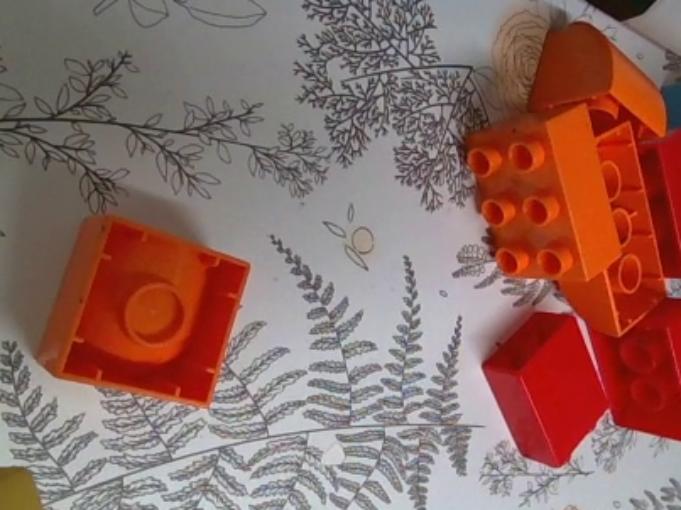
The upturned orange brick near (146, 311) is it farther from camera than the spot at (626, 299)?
No.
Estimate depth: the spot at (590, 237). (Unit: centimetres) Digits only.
19
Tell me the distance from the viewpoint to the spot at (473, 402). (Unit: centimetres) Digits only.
21
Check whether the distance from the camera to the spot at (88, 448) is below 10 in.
Yes.
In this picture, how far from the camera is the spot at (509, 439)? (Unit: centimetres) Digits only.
22
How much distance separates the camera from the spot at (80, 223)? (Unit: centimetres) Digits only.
14
